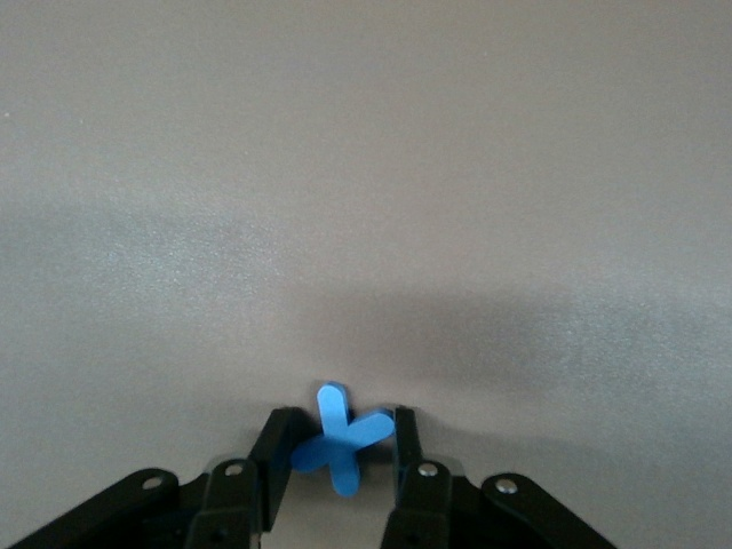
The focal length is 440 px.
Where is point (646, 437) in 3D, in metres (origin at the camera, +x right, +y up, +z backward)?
(0.100, -0.057, -0.159)

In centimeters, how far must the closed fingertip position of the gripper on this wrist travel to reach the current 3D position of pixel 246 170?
10.8

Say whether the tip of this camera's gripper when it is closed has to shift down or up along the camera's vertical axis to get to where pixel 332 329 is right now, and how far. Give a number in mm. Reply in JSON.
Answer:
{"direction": "up", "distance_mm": 44}

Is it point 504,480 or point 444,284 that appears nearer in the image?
point 504,480

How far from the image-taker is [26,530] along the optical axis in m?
0.160

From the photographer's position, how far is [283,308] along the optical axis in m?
0.162

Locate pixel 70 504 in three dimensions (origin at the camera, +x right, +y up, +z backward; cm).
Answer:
(-10.9, -8.2, -16.0)

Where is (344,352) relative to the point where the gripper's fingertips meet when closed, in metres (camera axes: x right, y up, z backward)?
(0.001, 0.036, 0.003)

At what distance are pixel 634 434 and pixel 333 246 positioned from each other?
12.9 centimetres

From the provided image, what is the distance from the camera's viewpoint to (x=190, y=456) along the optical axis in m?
0.161

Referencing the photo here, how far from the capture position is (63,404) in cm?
16.2

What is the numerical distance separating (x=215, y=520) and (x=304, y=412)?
7.3cm

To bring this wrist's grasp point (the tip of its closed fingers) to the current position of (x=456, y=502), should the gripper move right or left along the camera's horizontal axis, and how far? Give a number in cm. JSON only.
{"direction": "right", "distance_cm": 3.2}

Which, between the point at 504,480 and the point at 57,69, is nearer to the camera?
the point at 504,480

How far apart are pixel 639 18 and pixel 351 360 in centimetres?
16.7

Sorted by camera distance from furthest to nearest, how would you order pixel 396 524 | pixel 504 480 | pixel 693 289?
pixel 693 289 → pixel 504 480 → pixel 396 524

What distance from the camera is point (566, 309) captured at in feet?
0.529

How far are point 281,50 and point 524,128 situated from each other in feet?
0.313

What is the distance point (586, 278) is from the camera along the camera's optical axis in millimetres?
162

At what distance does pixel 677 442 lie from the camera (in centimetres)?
15.9

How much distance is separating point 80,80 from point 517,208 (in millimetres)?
171

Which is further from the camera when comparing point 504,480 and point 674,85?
point 674,85

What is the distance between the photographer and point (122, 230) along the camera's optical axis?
16.4 centimetres

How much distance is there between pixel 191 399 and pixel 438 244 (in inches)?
4.21

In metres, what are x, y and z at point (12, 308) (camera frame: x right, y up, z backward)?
(-0.133, -0.011, -0.163)

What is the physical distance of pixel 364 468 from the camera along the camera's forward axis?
0.160m

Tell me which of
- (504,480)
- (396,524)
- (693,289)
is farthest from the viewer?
(693,289)
